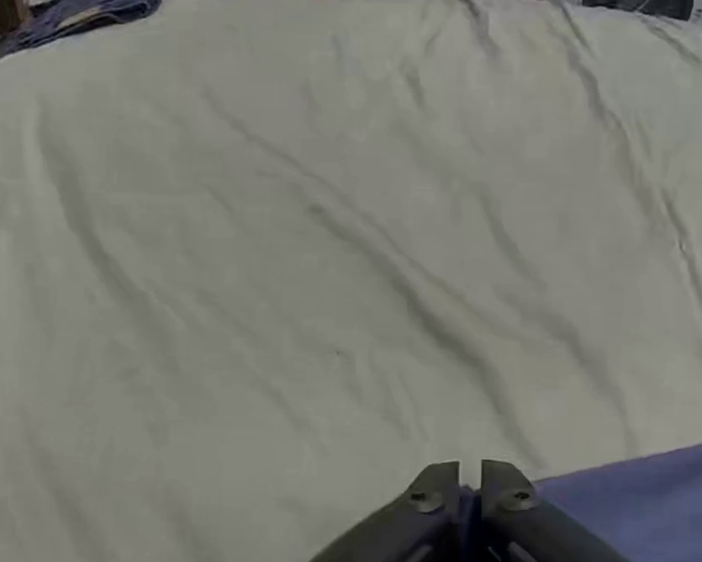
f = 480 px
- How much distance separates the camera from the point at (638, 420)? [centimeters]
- 20.7 centimeters
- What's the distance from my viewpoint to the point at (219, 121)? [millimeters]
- 415 millimeters
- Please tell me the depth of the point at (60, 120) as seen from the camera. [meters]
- 0.450 meters
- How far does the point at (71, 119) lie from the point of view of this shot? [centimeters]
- 44.8 centimeters
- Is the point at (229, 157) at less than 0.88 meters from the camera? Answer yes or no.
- yes
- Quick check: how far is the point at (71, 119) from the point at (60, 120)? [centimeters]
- 1.7 centimeters
